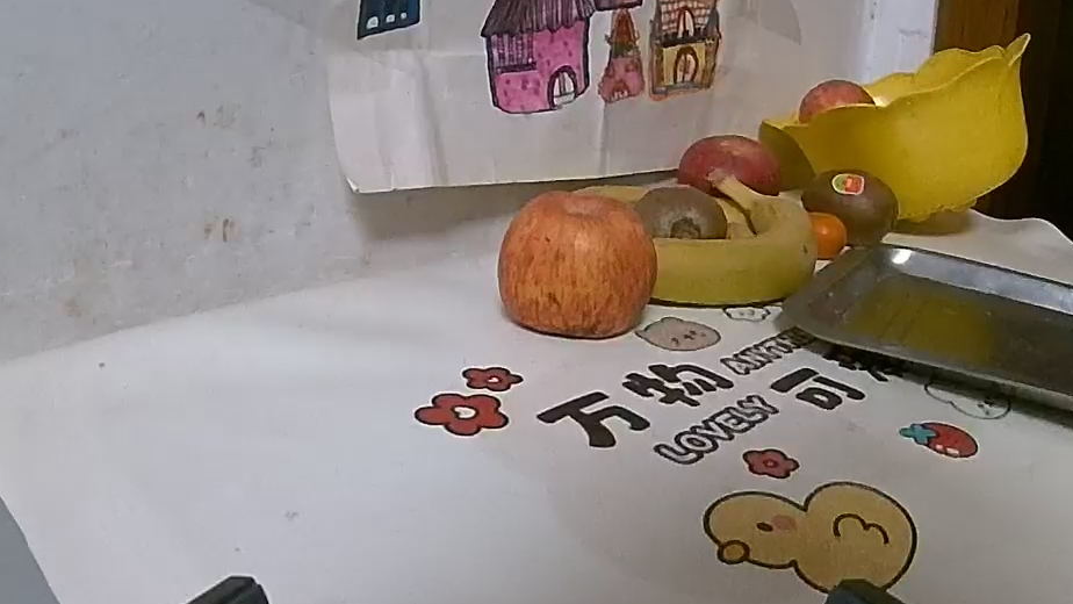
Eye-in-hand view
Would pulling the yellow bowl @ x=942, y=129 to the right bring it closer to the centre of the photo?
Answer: no
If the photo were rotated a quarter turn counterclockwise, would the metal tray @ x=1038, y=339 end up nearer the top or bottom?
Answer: top
